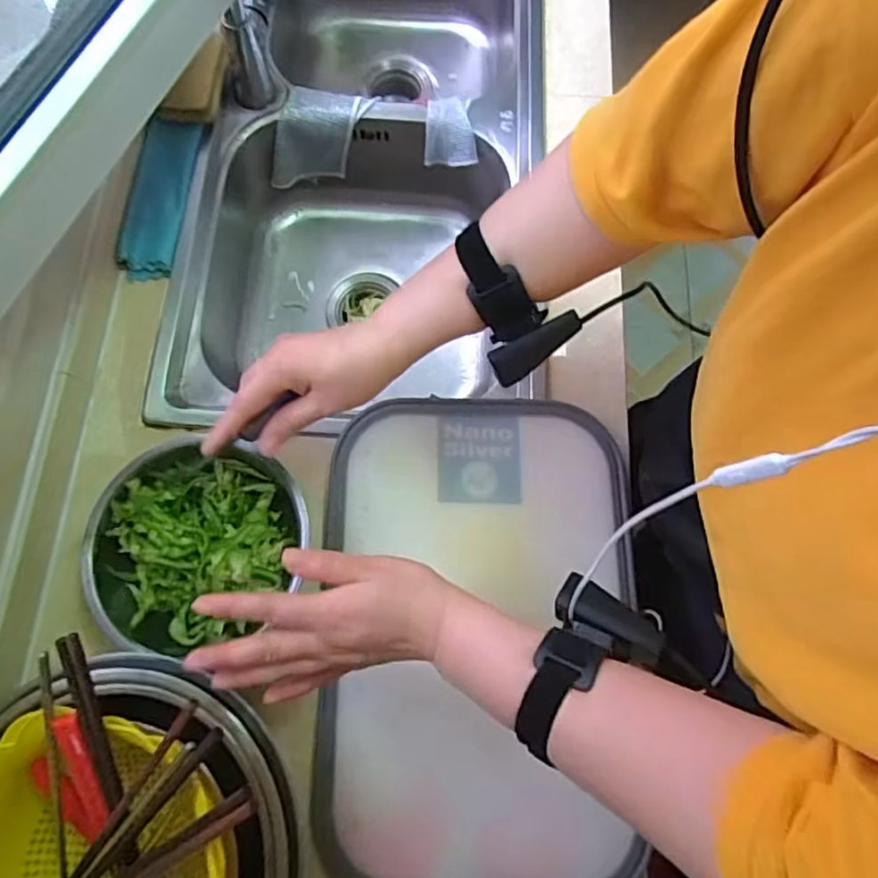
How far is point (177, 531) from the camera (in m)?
0.508
